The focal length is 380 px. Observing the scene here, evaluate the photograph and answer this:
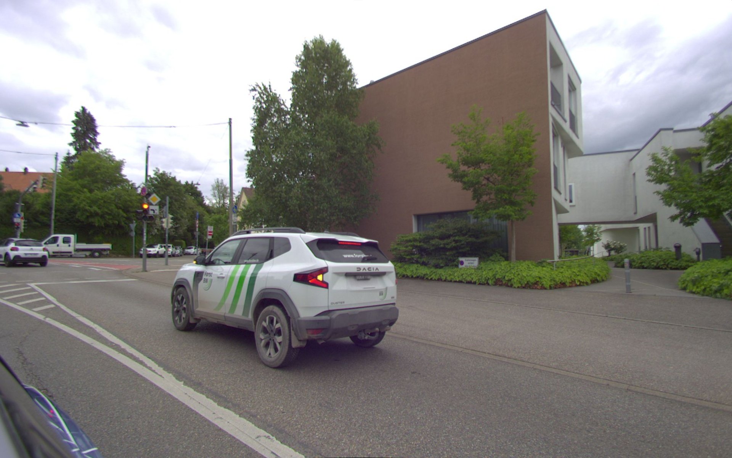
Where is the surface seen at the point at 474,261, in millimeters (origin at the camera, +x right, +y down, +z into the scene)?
(4108, 1186, 13736)

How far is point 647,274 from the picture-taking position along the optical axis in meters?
13.7

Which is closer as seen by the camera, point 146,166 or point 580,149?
point 146,166

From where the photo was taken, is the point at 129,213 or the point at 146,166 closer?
the point at 146,166

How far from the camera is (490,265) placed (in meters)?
13.1

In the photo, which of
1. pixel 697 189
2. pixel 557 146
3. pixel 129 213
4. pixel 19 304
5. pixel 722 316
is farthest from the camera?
pixel 129 213

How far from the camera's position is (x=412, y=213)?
60.9 feet

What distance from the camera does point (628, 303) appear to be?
888 centimetres

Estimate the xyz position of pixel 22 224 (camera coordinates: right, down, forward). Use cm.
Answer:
(-2861, -29, 3218)

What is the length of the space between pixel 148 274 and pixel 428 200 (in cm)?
1321

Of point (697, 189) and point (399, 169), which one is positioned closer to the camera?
point (697, 189)

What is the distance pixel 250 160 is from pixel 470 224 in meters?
10.1

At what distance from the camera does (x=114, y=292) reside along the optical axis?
35.8 feet

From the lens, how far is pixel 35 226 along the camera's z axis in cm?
3678

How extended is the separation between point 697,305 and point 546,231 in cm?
609

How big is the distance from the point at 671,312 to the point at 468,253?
7.23m

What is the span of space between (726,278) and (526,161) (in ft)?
20.1

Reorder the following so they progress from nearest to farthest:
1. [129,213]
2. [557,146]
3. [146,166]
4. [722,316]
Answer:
[722,316] → [557,146] → [146,166] → [129,213]

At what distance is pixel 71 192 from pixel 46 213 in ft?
10.5

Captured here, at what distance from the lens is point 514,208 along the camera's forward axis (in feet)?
40.9

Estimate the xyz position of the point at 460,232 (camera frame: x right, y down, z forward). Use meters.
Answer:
(3.83, 0.18, 14.57)

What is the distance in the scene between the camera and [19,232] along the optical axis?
36138 mm

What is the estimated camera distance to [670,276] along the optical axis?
13084mm
